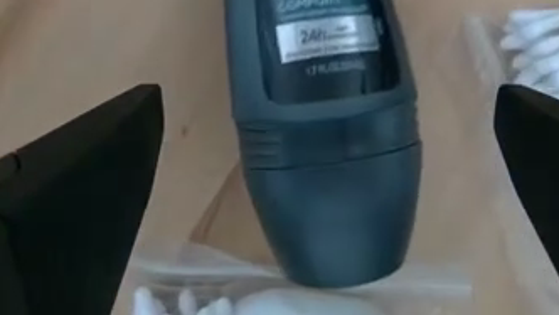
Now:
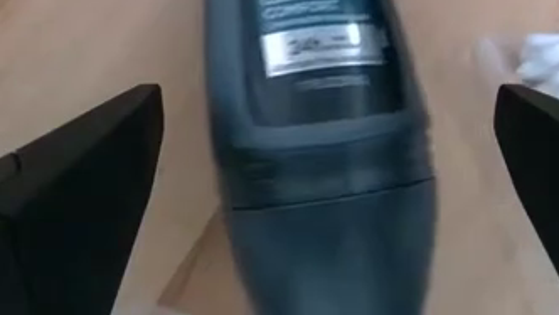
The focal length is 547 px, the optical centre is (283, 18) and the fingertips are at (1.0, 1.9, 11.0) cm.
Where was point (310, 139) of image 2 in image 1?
[315, 114]
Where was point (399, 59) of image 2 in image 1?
[393, 43]
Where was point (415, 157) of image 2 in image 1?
[404, 126]
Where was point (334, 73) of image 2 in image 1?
[337, 59]
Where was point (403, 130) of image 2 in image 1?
[394, 105]
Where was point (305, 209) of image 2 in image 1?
[311, 171]
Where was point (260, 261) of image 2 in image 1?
[275, 212]
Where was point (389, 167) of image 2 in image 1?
[382, 136]
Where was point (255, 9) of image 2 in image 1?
[269, 1]
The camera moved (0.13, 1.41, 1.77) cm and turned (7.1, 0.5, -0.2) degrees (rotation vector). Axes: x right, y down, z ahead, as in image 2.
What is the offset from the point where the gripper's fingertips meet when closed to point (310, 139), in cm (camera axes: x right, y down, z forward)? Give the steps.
In image 1: (315, 114)
Lens distortion: small
With the camera's turn undone = (315, 114) rotated by (-7.1, -0.5, 0.2) degrees = (311, 186)
Shift in y = 186 - 139 = 47 px
Pixels from centre = 186 - 18 = 168 px
Depth = (focal length * move down - pixels from centre * move ahead) / shift = (547 * 1.41 - 168 * 1.77) / 47 = (771.27 - 297.36) / 47 = 473.91 / 47 = 10.1 cm
Right of the camera = (x - centre x) * depth / focal length = (310 - 283) * 10.1 / 547 = 0.5 cm
Down from the camera = (y - centre y) * depth / focal length = (139 - 18) * 10.1 / 547 = 2.2 cm
From the fingertips = (right, down, depth) - fingertips = (0.5, 2.2, 10.1) - (1.0, 1.9, 11.0) = (-0.5, 0.3, -0.9) cm
Between the fingers? yes
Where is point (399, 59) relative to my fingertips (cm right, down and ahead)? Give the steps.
In image 1: (393, 43)
Lens distortion: small
With the camera's turn undone = (393, 43) rotated by (-7.1, -0.5, 0.2) degrees = (389, 112)
Shift in y = 112 - 59 = 53 px
Pixels from centre = 112 - 18 = 94 px
Depth = (focal length * move down - pixels from centre * move ahead) / shift = (547 * 1.41 - 94 * 1.77) / 53 = (771.27 - 166.38) / 53 = 604.89 / 53 = 11.4 cm
Right of the camera = (x - centre x) * depth / focal length = (399 - 283) * 11.4 / 547 = 2.4 cm
Down from the camera = (y - centre y) * depth / focal length = (59 - 18) * 11.4 / 547 = 0.9 cm
From the fingertips = (right, down, depth) - fingertips = (2.4, 0.9, 11.4) - (1.0, 1.9, 11.0) = (1.4, -1.0, 0.4) cm
Between the fingers? maybe
